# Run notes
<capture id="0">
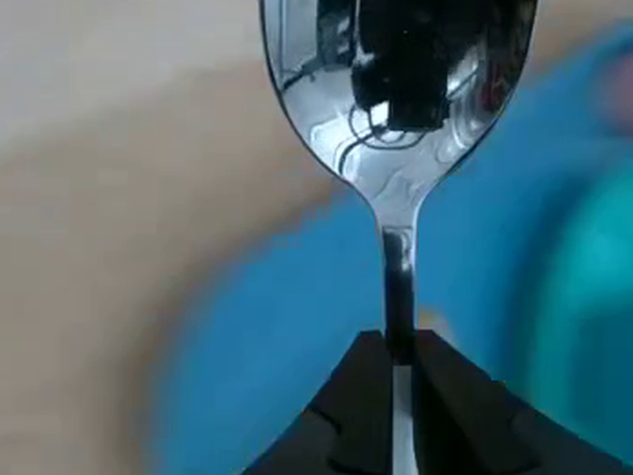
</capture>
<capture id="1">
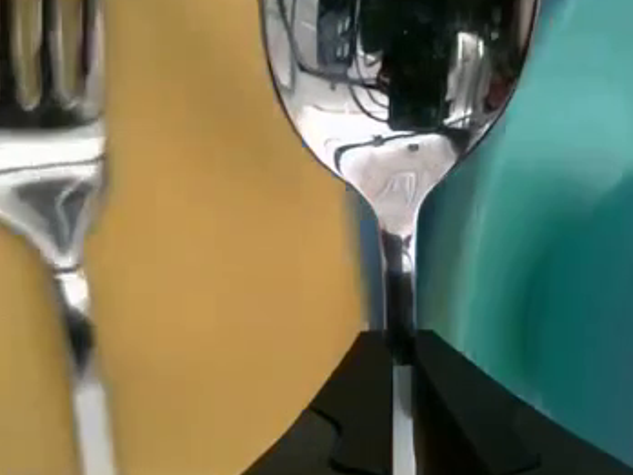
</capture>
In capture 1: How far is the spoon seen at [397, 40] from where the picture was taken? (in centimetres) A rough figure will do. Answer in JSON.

{"estimate_cm": 10}

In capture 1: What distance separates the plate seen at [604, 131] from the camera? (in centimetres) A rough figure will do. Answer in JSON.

{"estimate_cm": 26}

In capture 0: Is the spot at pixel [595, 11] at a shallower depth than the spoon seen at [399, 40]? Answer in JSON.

{"estimate": false}

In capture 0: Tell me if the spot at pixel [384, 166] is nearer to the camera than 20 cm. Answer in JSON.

{"estimate": true}

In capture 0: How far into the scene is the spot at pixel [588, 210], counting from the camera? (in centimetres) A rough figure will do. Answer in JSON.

{"estimate_cm": 35}

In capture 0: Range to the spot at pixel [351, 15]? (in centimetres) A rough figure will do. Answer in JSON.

{"estimate_cm": 9}

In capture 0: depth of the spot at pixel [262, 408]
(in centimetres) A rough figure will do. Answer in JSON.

{"estimate_cm": 25}

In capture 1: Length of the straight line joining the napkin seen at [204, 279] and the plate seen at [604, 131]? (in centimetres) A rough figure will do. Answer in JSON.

{"estimate_cm": 20}

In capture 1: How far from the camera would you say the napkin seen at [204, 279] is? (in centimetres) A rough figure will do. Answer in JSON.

{"estimate_cm": 15}

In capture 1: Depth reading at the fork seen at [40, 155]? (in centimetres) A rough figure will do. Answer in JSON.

{"estimate_cm": 12}

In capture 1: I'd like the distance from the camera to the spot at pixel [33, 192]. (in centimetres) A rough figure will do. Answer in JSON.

{"estimate_cm": 12}

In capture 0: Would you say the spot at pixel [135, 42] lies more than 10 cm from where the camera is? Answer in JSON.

{"estimate": true}

